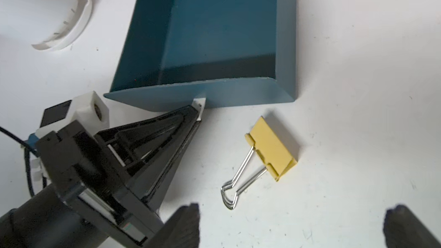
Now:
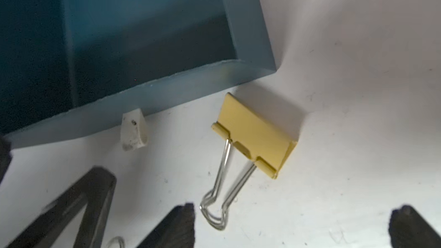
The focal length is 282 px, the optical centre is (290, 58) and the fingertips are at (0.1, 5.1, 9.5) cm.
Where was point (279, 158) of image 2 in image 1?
[282, 167]
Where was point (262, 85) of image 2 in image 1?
[283, 118]
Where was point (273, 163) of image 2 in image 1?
[278, 170]
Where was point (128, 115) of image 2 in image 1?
[197, 100]
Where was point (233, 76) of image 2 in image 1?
[268, 93]
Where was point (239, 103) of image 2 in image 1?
[266, 124]
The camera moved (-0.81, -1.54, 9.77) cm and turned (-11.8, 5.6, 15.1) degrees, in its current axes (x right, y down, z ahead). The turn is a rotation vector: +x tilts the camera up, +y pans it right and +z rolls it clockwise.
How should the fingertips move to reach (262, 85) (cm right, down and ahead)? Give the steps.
Same point in image 1: (283, 118)
Lens distortion: small, but non-square pixels can throw off triangulation
Depth by eye ≈ 19.2 cm
Right of the camera = (x - centre x) * depth / focal length = (262 - 290) * 19.2 / 282 = -1.9 cm
Down from the camera = (y - centre y) * depth / focal length = (85 - 58) * 19.2 / 282 = 1.8 cm
From the fingertips = (right, down, depth) - fingertips = (-1.9, 1.8, 19.2) - (0.1, 5.1, 9.5) = (-2.0, -3.3, 9.7) cm
If I closed now, would that point be between the fingertips? no
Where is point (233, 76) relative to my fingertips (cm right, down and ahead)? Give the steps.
Same point in image 1: (268, 93)
Lens distortion: small, but non-square pixels can throw off triangulation
Depth by eye ≈ 16.1 cm
Right of the camera = (x - centre x) * depth / focal length = (233 - 290) * 16.1 / 282 = -3.3 cm
Down from the camera = (y - centre y) * depth / focal length = (76 - 58) * 16.1 / 282 = 1.0 cm
From the fingertips = (right, down, depth) - fingertips = (-3.3, 1.0, 16.1) - (0.1, 5.1, 9.5) = (-3.4, -4.1, 6.6) cm
If I closed now, would that point be between the fingertips? no
